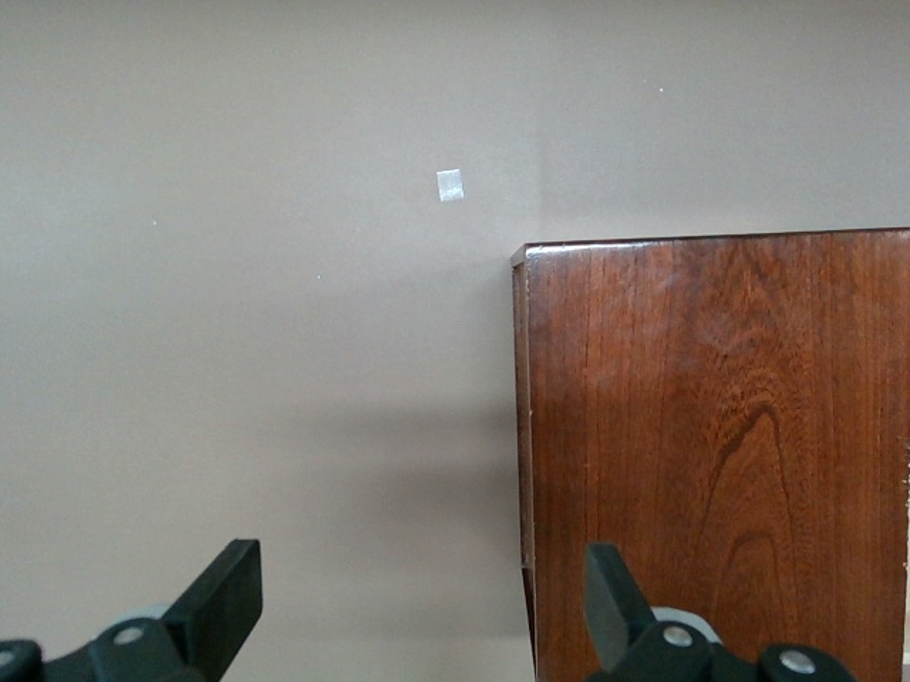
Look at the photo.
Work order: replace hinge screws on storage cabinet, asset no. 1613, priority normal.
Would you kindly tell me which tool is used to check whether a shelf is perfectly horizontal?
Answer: A spirit level
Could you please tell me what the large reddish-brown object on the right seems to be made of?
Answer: Wood
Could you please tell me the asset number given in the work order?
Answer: 1613
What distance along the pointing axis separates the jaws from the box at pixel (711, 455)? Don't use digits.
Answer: Two hundred three millimetres.
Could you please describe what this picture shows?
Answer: Two black gripper fingers reach in from the bottom edge, with a reddish-brown wooden box-like object on the right and a plain greyish surface bearing a small pale square patch.
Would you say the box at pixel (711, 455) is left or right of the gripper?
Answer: Right.
